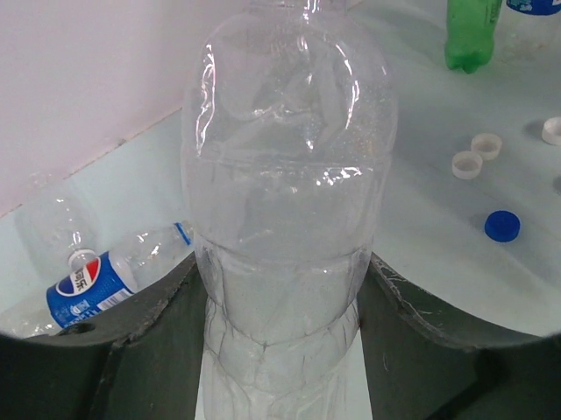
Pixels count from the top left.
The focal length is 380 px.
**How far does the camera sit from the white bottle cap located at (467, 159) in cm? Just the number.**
42.2

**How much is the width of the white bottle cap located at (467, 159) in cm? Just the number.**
3.0

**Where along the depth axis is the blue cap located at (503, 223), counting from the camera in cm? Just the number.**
36.5

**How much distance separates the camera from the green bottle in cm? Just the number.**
48.2

